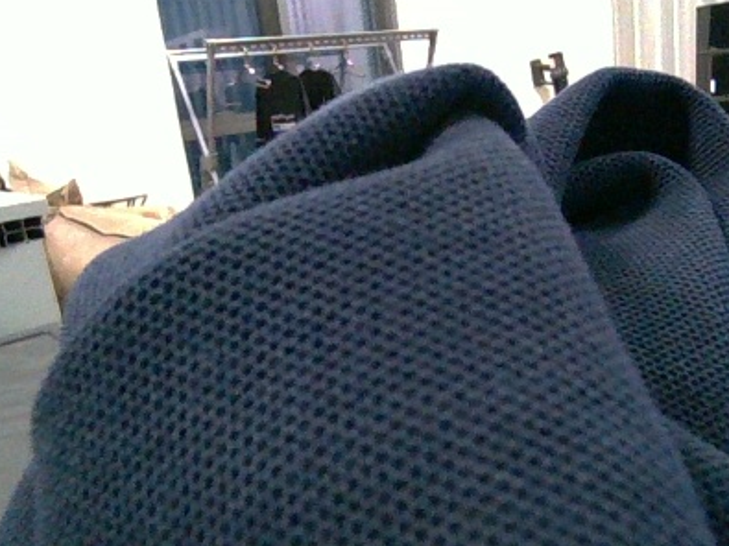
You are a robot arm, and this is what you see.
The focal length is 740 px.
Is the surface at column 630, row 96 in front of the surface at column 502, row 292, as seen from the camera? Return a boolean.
false
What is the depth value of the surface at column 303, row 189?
2.6 in
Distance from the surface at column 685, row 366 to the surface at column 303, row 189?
1.6 in
